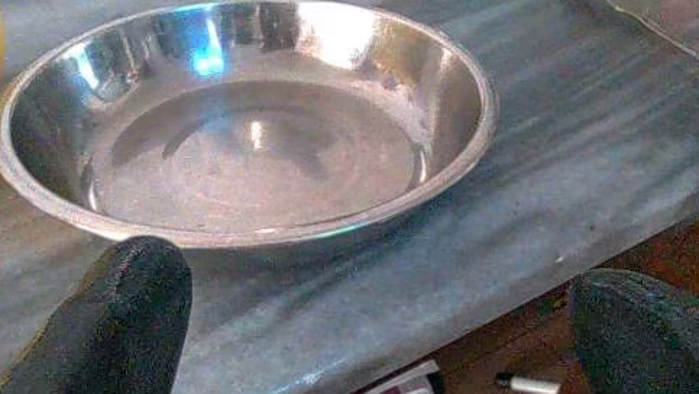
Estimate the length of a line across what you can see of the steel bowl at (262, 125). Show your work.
Real span ~ 15.1 cm
Endpoints: (0, 99), (486, 148)
Span in the image = sqrt((486 - 0)**2 + (148 - 99)**2) = 488 px
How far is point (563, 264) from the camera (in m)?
0.188
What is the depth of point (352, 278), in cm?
17.5
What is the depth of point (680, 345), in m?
0.073
